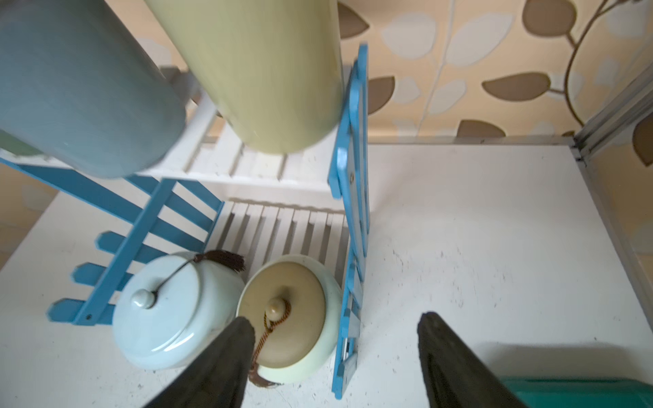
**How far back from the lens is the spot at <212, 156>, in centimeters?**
Roughly 15.0 cm

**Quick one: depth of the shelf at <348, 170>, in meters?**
Roughly 0.133 m

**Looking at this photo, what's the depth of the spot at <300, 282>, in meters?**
Roughly 0.248 m

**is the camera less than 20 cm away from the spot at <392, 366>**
No

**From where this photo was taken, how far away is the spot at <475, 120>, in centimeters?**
Roughly 45.0 cm

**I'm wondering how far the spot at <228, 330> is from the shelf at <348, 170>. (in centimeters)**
Roughly 9.2 cm

